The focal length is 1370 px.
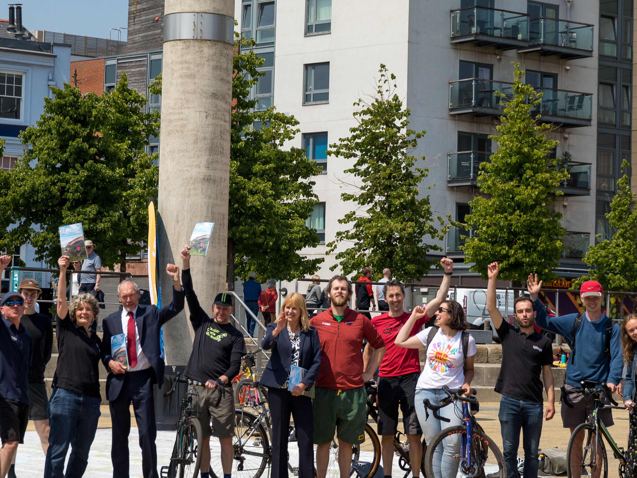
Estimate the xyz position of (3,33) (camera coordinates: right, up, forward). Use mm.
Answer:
(-14459, 9449, 62945)

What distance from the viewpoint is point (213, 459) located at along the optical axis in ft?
51.0

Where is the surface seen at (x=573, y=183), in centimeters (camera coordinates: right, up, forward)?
(1059, 232, 5691)

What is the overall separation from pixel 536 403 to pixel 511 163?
34.6 metres

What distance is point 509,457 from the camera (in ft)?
41.2

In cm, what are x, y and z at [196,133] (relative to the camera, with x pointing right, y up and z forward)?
(-172, 147, 1920)

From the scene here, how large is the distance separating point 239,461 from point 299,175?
99.0 feet

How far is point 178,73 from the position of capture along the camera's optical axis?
756 inches

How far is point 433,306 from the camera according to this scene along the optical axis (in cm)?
1296

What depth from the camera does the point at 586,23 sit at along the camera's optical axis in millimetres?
57473

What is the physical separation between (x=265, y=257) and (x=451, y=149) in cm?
1453

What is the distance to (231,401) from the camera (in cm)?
1268

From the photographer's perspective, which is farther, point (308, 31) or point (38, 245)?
point (308, 31)

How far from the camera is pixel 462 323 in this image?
12542 mm

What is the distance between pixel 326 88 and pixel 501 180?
1103 centimetres

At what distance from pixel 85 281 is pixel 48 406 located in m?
11.7

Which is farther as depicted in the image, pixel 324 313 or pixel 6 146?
pixel 6 146

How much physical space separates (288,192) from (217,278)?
77.8 feet

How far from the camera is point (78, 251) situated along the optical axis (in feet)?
62.5

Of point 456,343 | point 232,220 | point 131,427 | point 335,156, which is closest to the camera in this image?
point 456,343

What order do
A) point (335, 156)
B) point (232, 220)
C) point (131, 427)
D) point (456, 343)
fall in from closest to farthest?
point (456, 343), point (131, 427), point (232, 220), point (335, 156)

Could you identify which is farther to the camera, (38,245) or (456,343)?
(38,245)

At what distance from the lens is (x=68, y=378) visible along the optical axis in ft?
40.4
